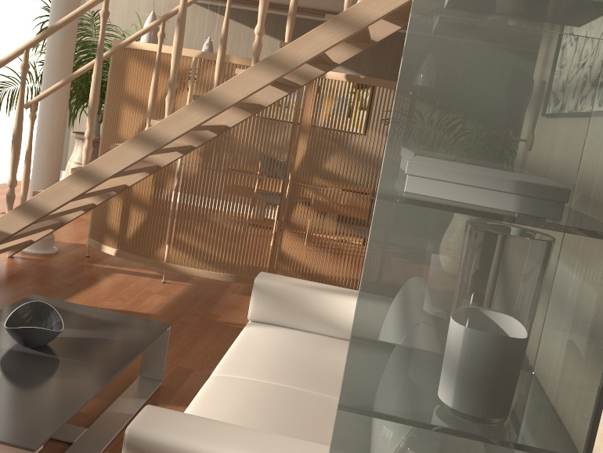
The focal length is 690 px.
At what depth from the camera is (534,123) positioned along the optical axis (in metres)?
0.94

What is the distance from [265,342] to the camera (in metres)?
2.93

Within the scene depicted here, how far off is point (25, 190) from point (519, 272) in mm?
4434

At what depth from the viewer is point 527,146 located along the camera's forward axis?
3.11ft

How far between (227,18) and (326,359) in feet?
8.32

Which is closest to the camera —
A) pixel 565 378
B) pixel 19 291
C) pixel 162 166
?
pixel 565 378

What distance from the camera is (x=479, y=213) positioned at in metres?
0.97

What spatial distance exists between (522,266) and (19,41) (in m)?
7.61

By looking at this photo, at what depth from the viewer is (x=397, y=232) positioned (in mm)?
987

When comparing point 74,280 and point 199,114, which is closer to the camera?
point 199,114

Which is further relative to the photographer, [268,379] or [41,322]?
[41,322]

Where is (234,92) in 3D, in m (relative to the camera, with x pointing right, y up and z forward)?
(-0.35, 0.69, 3.56)

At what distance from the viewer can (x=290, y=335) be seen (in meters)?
3.06

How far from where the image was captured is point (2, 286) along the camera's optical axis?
4.25 meters

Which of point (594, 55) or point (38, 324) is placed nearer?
point (594, 55)

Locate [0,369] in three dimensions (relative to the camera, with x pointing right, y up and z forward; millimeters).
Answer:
(-1071, -508, 2453)

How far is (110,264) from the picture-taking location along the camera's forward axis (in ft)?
16.9

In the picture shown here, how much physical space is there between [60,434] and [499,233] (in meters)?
2.20

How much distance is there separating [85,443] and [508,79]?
7.36 ft

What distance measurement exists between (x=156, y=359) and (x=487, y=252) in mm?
2535

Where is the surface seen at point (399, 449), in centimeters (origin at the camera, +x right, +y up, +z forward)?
(14, -33, 103)

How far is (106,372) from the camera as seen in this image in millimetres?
2585

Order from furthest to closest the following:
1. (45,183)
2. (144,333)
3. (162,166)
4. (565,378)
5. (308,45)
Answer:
(45,183)
(162,166)
(308,45)
(144,333)
(565,378)
